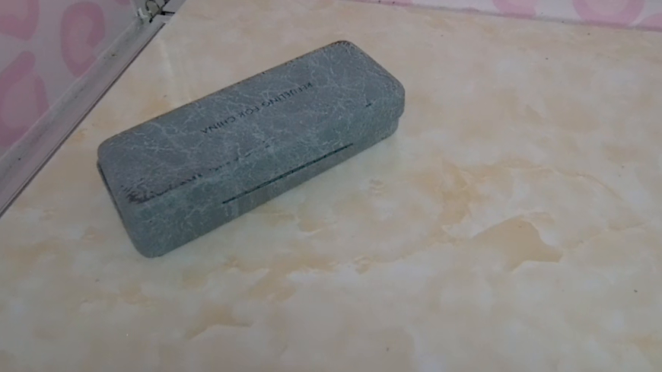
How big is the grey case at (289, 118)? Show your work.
Real span ≈ 15.9 cm
Edges: (116, 206), (386, 70)
Apparent span = √((386 − 116)² + (206 − 70)²) = 302 px
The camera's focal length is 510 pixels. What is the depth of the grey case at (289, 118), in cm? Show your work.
Distance from the camera = focal length × real span ÷ apparent span = 510 × 15.9 ÷ 302 = 26.9 cm
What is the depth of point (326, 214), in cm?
26.9
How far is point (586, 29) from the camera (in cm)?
40.7
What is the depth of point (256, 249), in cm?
25.3
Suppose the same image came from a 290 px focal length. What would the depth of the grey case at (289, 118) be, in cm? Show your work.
Distance from the camera = focal length × real span ÷ apparent span = 290 × 15.9 ÷ 302 = 15.3 cm
